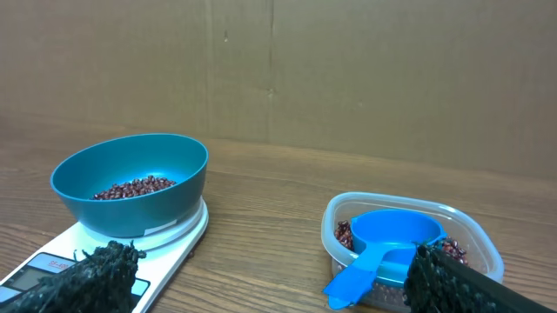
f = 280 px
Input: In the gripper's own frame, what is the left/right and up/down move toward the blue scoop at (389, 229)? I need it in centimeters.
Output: 12.7 cm right, 13.8 cm down
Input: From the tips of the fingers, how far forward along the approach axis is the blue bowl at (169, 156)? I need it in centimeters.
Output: 29.9 cm
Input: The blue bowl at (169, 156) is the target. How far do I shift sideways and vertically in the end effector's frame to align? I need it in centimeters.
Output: 15.7 cm left, 10.0 cm down
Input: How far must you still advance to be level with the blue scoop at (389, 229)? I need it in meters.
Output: 0.184 m
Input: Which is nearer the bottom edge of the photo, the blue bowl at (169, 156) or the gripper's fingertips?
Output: the gripper's fingertips
